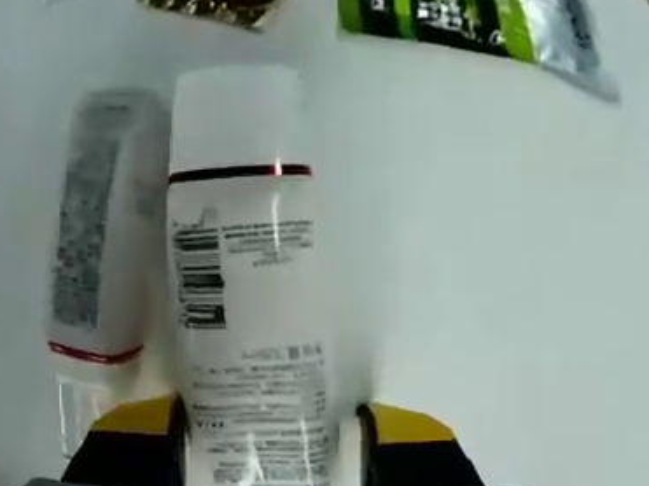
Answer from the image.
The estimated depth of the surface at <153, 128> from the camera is 3.9 inches.
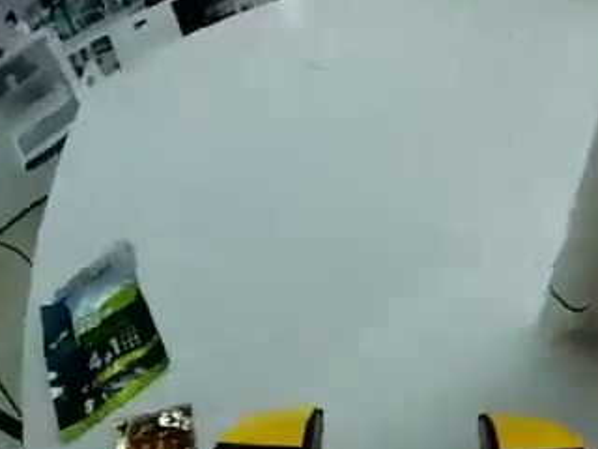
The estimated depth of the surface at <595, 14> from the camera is 20.7 inches.
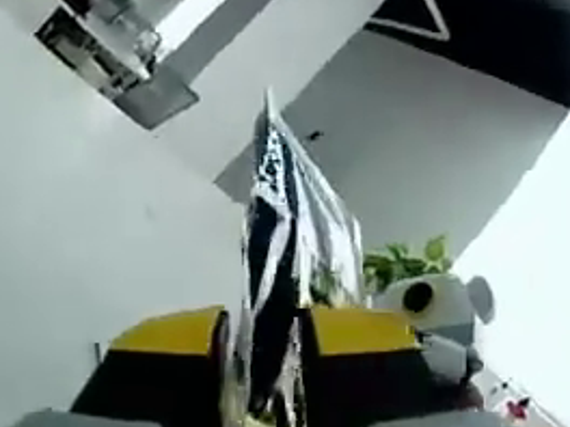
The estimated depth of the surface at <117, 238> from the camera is 23.3 inches.
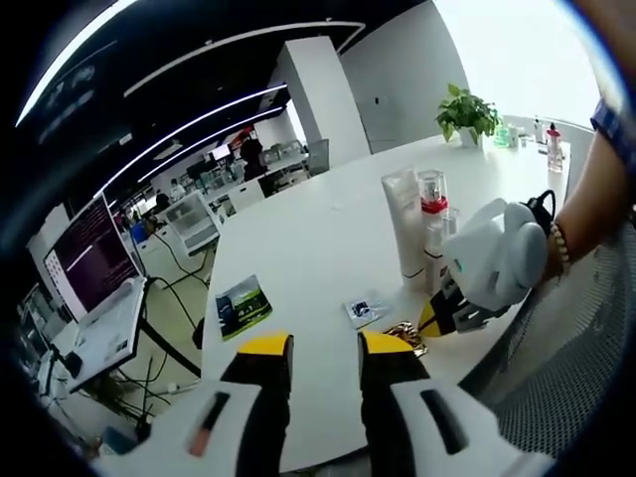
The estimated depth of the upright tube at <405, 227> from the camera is 9.7 inches.
